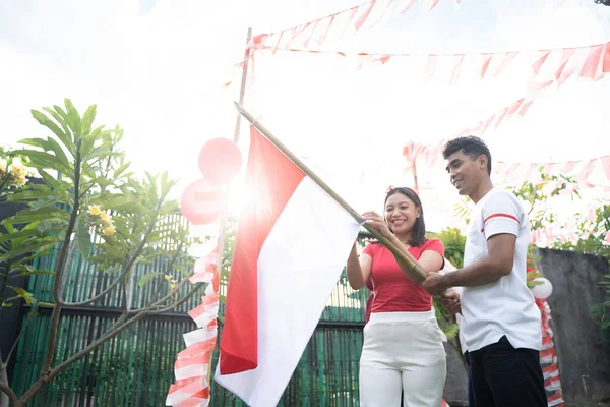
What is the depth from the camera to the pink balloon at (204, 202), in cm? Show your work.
Edges: (201, 178), (201, 225)
True size across the view ~ 28.1 cm
Size in pixels = 225 - 178 = 47 px
Focal length ~ 430 px
Depth = focal length * true size / size in pixels = 430 * 28.1 / 47 = 257.1 cm
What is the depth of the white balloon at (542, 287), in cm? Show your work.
Edges: (542, 277), (542, 299)
True size across the view ~ 26.7 cm
Size in pixels = 299 - 277 = 22 px
Depth = focal length * true size / size in pixels = 430 * 26.7 / 22 = 521.9 cm
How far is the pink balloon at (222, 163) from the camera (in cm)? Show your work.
Edges: (219, 137), (219, 184)
True size across the view ~ 27.7 cm
Size in pixels = 184 - 137 = 47 px
Depth = focal length * true size / size in pixels = 430 * 27.7 / 47 = 253.4 cm
